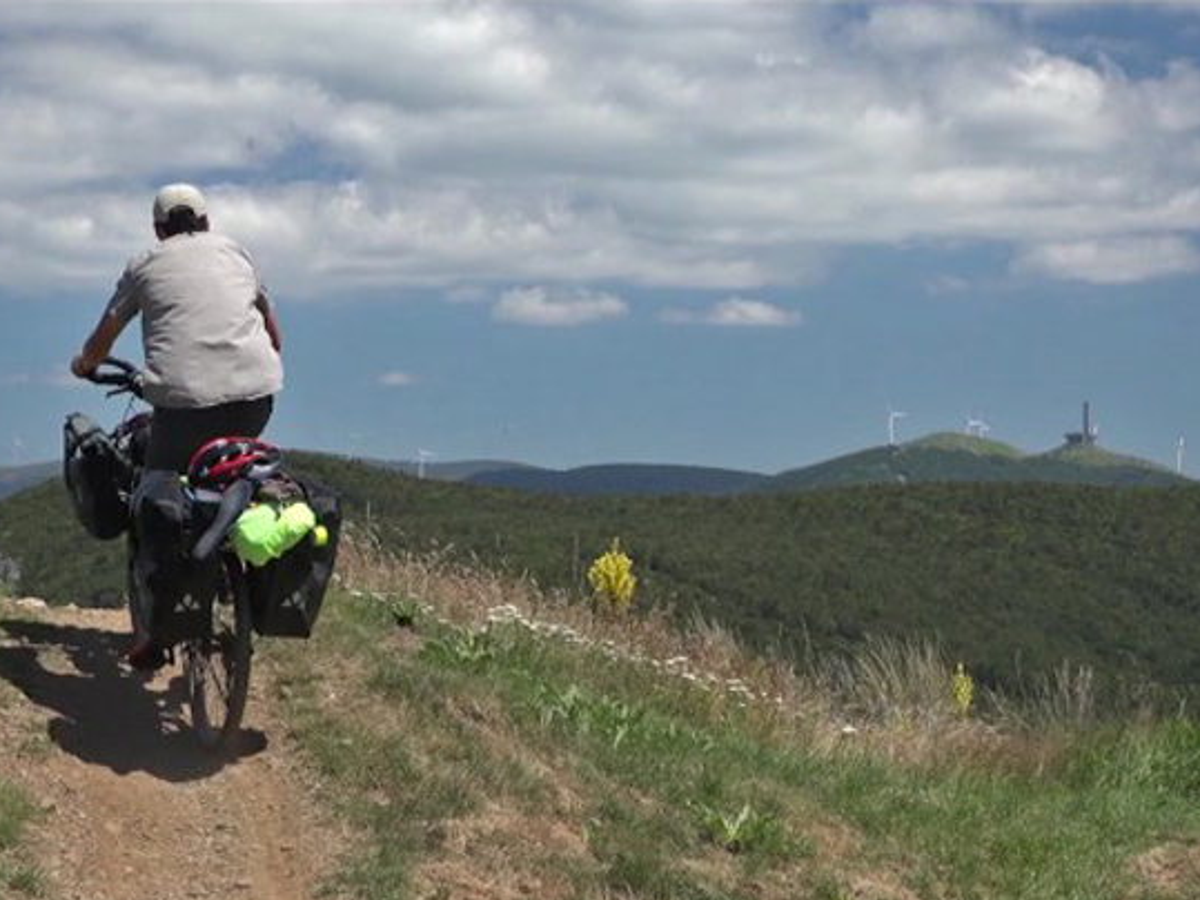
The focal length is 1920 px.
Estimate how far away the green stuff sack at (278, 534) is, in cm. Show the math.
Edge pixels: (232, 527), (316, 527)
Actual size ≈ 35.9 cm
Apparent size = 316 - 232 = 84 px
Depth = focal length × actual size / apparent size = 1920 × 35.9 / 84 = 820.6 cm
